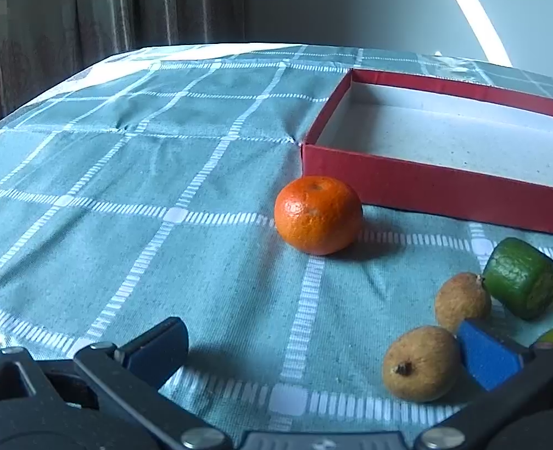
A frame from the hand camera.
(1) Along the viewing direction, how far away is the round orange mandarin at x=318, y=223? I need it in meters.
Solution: 0.19
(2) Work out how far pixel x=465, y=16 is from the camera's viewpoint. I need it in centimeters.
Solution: 93
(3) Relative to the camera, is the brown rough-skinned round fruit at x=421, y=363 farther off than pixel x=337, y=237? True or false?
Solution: false
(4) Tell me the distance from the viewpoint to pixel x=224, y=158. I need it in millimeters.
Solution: 295
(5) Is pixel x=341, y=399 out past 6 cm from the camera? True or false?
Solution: true
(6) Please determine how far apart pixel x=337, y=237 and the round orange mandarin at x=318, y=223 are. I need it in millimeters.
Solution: 12
